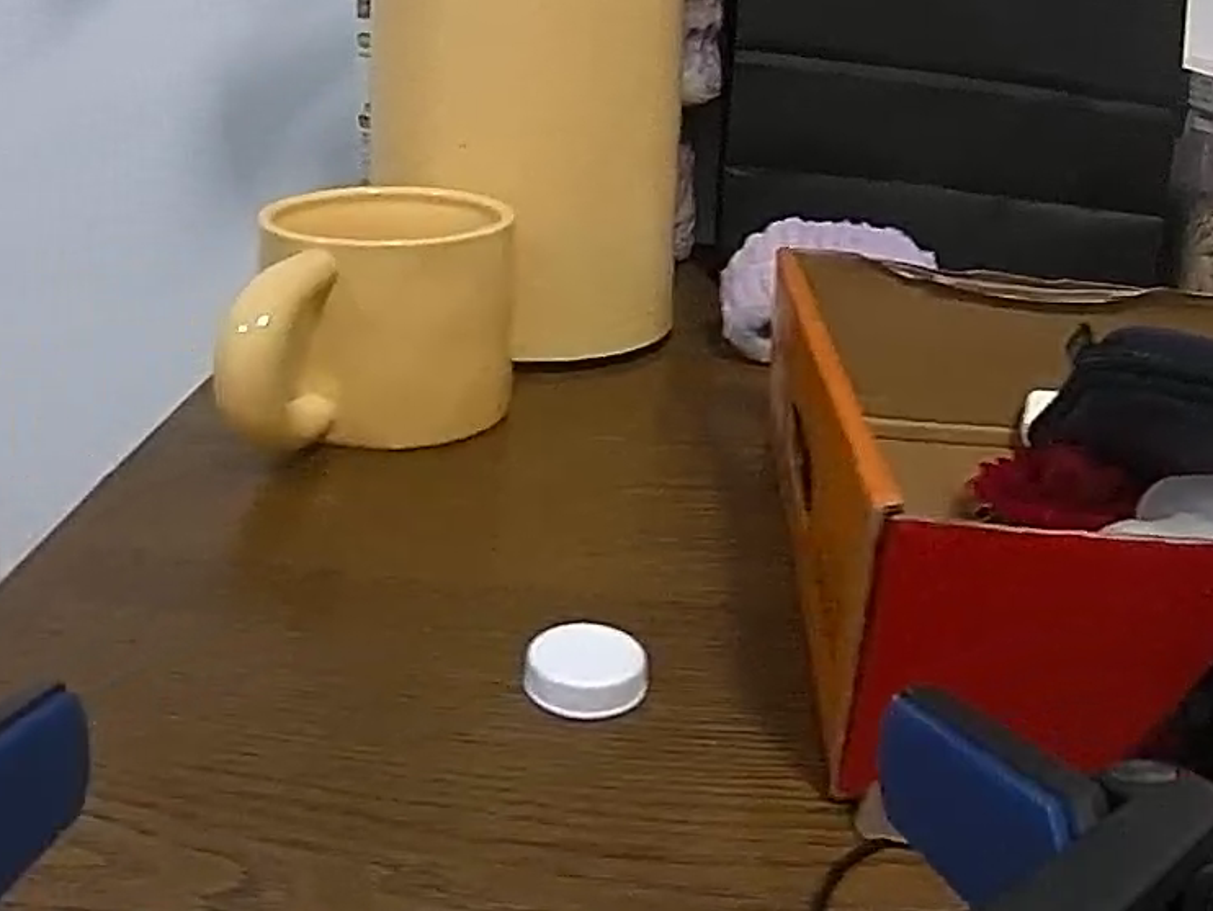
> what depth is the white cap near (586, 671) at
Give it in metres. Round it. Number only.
0.29
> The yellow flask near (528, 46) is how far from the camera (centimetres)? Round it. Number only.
48
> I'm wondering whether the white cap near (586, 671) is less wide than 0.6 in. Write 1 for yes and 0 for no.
0
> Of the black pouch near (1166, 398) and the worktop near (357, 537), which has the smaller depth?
black pouch
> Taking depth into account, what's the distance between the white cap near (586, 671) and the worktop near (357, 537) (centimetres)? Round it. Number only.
11
